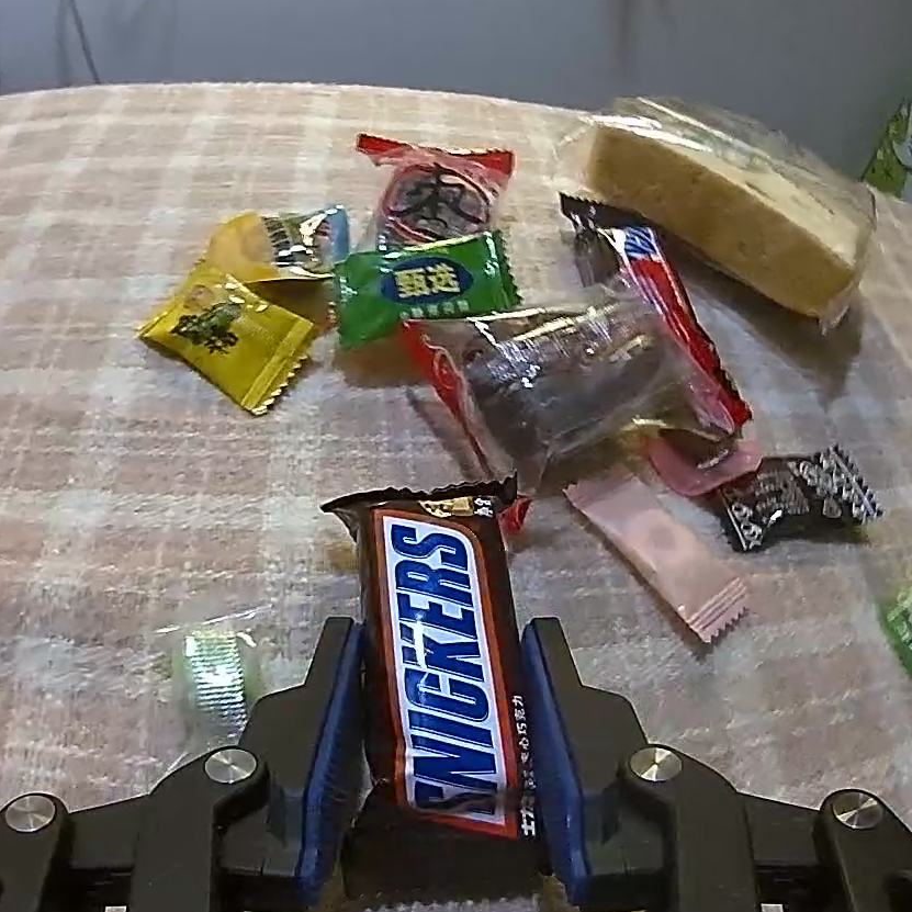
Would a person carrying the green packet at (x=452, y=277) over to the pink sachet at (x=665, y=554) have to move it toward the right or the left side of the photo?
right
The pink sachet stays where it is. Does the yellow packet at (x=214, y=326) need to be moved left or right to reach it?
right
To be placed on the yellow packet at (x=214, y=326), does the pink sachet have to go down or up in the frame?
up
